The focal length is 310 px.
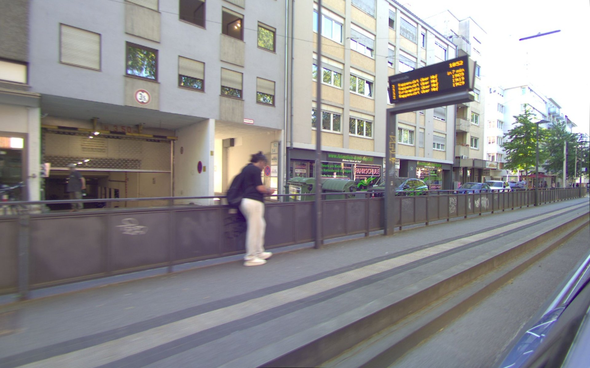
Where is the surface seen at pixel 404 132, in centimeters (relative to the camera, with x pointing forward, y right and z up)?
(2514, 938, 383)

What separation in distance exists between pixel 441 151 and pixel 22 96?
30.1m

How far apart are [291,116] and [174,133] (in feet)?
22.1

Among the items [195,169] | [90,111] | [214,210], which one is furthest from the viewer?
[195,169]

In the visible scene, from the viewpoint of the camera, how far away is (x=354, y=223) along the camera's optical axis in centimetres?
639

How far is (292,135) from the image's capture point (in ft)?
54.8

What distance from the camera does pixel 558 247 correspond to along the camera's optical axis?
22.6ft

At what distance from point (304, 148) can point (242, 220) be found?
13488 millimetres

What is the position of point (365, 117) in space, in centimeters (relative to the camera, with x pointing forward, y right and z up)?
(2143, 521, 426)

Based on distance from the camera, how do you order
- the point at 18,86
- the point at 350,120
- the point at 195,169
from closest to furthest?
the point at 18,86
the point at 195,169
the point at 350,120

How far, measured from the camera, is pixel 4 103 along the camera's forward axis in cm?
950

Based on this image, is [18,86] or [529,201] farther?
[529,201]

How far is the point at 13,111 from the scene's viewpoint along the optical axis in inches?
381

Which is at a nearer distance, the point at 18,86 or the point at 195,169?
the point at 18,86

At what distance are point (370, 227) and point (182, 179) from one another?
40.3ft

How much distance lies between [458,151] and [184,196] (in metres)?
33.4

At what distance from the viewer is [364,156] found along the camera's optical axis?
21513 mm

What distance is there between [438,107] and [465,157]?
6.23 meters

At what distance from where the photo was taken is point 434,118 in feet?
91.6

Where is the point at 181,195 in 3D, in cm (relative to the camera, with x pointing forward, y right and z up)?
(396, -142, -18)

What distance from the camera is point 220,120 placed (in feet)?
48.4

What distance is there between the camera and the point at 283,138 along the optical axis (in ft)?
54.9
